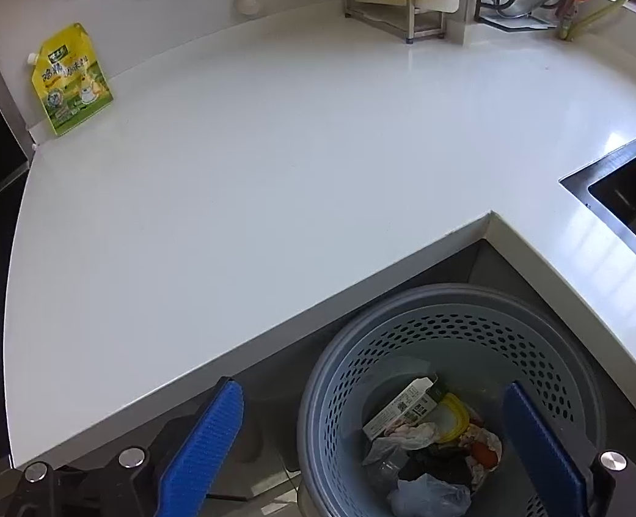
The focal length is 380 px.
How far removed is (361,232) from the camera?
30.0cm

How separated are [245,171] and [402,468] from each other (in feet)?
1.320

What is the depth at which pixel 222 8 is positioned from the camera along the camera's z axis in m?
0.569

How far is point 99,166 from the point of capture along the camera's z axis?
1.420 feet

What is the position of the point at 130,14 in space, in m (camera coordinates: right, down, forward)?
(-0.346, -0.426, 0.495)

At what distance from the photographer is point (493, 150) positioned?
34.9cm

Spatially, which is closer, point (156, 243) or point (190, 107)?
point (156, 243)

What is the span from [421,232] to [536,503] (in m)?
0.284

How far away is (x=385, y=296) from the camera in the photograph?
0.332 meters

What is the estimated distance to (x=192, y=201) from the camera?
1.158ft

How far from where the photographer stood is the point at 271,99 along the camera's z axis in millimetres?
457

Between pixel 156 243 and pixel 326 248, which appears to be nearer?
pixel 326 248

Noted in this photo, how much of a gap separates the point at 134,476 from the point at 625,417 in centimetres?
34.8

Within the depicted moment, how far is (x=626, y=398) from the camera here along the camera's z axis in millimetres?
217

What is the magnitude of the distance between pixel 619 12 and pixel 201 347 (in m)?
0.887

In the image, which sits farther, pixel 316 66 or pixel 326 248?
pixel 316 66

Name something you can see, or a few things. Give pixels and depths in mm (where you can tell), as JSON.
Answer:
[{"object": "yellow-green spouted pouch", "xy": [71, 81]}, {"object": "L-shaped countertop", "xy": [252, 179], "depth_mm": 359}, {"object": "trash bin", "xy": [349, 362], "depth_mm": 335}]

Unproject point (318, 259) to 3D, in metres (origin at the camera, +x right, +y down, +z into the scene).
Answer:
(0.000, 0.001, 0.289)
